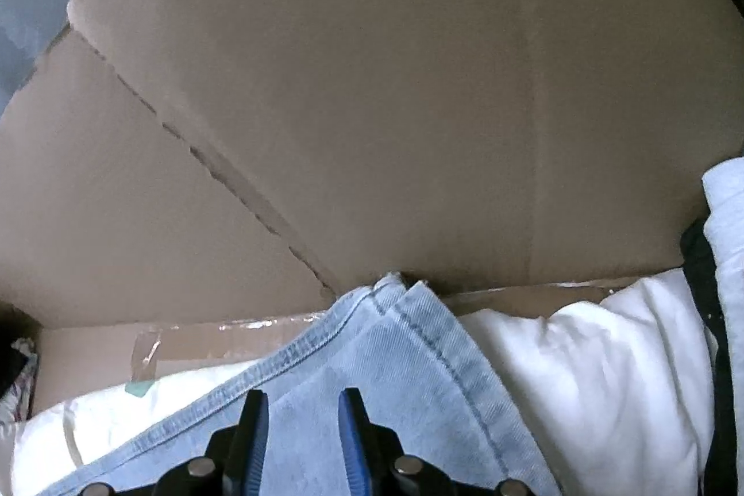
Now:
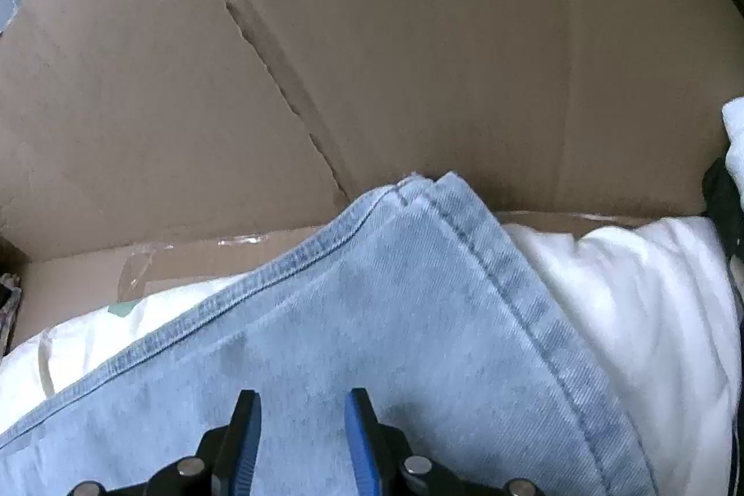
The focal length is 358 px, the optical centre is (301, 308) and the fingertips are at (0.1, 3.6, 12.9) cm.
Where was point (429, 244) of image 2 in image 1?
[402, 352]
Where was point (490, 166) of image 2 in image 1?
[462, 260]
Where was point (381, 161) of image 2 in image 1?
[359, 264]
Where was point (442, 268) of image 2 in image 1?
[413, 372]
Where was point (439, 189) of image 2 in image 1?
[409, 302]
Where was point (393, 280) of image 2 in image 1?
[372, 382]
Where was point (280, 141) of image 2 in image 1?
[262, 255]
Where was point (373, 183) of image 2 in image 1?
[353, 283]
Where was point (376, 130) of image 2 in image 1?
[348, 244]
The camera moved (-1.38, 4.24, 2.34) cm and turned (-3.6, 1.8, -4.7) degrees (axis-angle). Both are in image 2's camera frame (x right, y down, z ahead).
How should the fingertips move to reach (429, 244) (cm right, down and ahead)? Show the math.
Same point in image 1: (402, 352)
Lens distortion: small
Without the rotation = (402, 352) rotated by (3.6, -1.8, 4.7) degrees = (386, 337)
Disparity in y = 337 - 244 = 93 px
Pixels from centre = 337 - 308 = 29 px
Depth = (focal length * move down - pixels from centre * move ahead) / disparity = (358 * 4.24 - 29 * 2.34) / 93 = (1517.92 - 67.86) / 93 = 1450.06 / 93 = 15.6 cm
Right of the camera ≈ 5.9 cm
Down from the camera ≈ -2.9 cm
From the fingertips = (right, down, depth) - fingertips = (5.9, -2.9, 15.6) - (0.1, 3.6, 12.9) = (5.8, -6.5, 2.7) cm
Between the fingers? no
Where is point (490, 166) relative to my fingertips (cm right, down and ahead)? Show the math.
Same point in image 1: (462, 260)
Lens distortion: too large to triangulate
Estimated depth ≈ 15.3 cm
Right of the camera ≈ 9.6 cm
Down from the camera ≈ -7.2 cm
From the fingertips = (right, down, depth) - fingertips = (9.6, -7.2, 15.3) - (0.1, 3.6, 12.9) = (9.5, -10.8, 2.4) cm
Between the fingers? no
